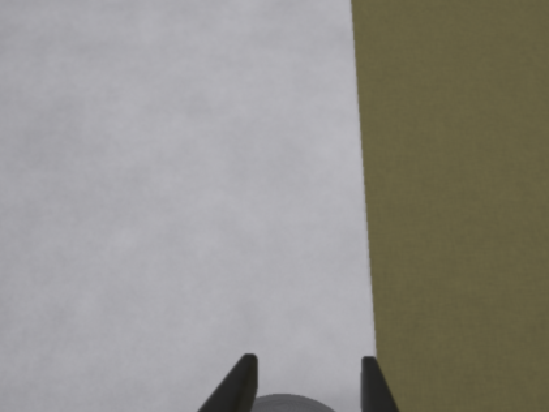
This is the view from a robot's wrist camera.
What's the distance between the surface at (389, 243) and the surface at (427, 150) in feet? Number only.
0.9
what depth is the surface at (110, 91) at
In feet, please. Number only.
1.5
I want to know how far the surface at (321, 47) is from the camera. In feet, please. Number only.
1.6
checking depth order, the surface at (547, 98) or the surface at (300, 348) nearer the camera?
surface at (300, 348)
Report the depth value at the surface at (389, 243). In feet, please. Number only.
4.0
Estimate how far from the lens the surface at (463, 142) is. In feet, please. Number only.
4.5
